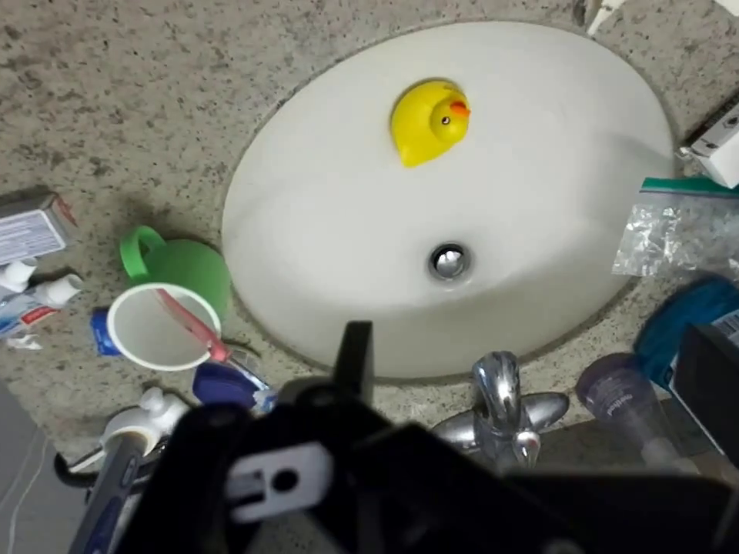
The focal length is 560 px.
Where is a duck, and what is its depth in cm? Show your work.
Position in the image: (422, 126)
Endpoints: (391, 135), (467, 103)
Apparent size = sqrt((467 - 391)**2 + (135 - 103)**2) = 82 px
True size ~ 6.7 cm
Depth = focal length * true size / apparent size = 560 * 6.7 / 82 = 45.8 cm
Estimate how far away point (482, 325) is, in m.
0.606
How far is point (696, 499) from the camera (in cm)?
9.0
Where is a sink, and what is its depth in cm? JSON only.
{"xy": [336, 222], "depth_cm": 51.1}
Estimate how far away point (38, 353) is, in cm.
50.4
